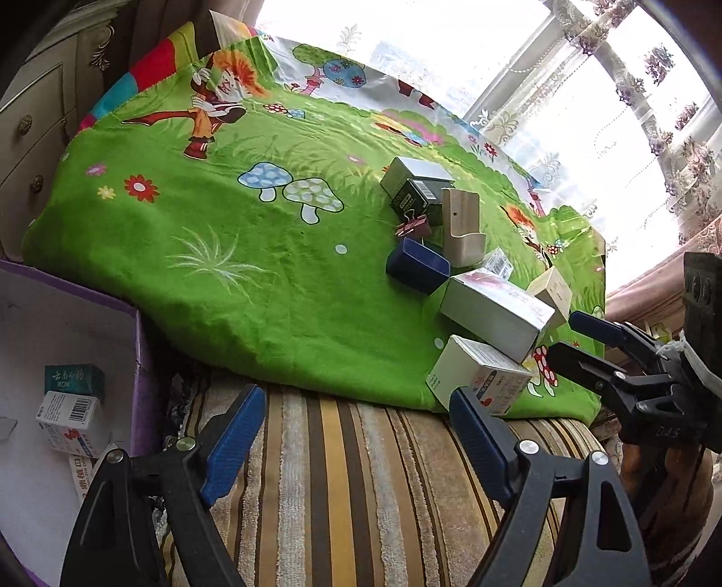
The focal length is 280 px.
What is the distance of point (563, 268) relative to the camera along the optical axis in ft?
1.523

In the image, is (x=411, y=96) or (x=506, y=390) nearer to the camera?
(x=506, y=390)

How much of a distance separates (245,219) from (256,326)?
95 mm

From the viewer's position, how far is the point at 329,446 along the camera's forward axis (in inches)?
5.26

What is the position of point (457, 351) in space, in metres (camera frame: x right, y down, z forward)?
(0.067, 0.026, 0.174)

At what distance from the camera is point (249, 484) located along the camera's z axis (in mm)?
106

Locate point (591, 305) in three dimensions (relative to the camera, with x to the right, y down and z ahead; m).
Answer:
(0.477, -0.014, 0.415)

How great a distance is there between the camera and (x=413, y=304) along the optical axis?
0.763 feet

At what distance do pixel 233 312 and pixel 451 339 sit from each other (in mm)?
143

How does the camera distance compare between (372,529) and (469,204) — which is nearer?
(372,529)

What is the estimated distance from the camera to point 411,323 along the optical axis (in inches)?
8.74

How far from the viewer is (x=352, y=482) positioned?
0.387ft

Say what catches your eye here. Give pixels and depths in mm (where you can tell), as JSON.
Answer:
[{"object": "striped cover", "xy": [361, 474], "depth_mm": 123}, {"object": "purple-rimmed cardboard box", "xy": [140, 361], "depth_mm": 120}, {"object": "green carton", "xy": [74, 379]}, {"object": "white barcoded carton", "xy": [72, 421]}]

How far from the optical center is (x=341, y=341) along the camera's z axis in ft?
0.615

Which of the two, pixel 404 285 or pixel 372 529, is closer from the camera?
pixel 372 529

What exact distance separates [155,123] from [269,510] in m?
0.336

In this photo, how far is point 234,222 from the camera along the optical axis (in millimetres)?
192

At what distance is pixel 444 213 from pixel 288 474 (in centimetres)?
25.4
